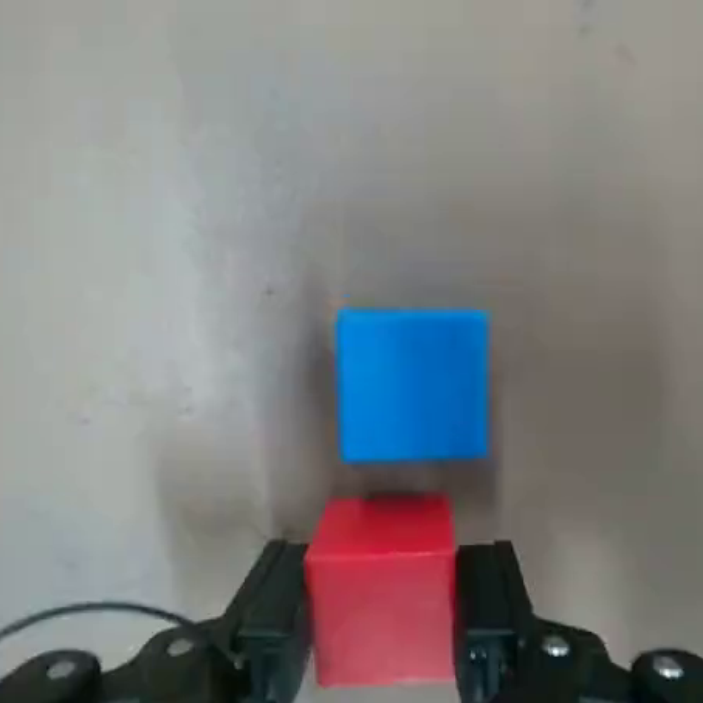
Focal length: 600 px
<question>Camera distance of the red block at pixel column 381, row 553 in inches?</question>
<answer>5.0 inches.</answer>
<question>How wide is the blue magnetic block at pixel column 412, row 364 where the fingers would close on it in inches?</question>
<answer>1.4 inches.</answer>
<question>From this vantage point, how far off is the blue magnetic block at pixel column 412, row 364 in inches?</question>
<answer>5.5 inches.</answer>
